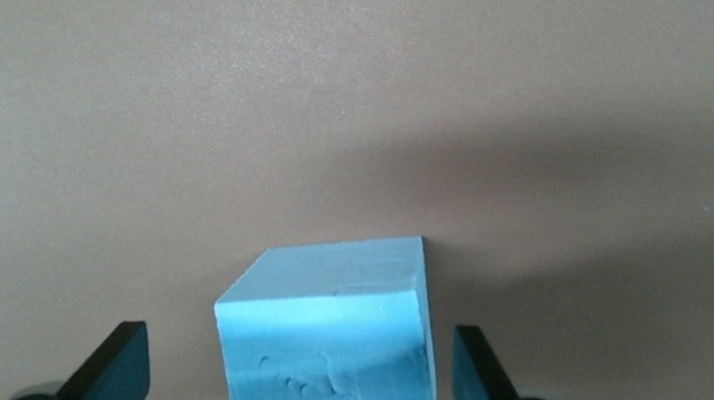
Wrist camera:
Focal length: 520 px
The sideways correction needed to align the end effector with the blue block near x=326, y=328 is 7 mm right.
In the wrist camera image, the vertical offset of the blue block near x=326, y=328 from the gripper's pointing line is 15 mm up.
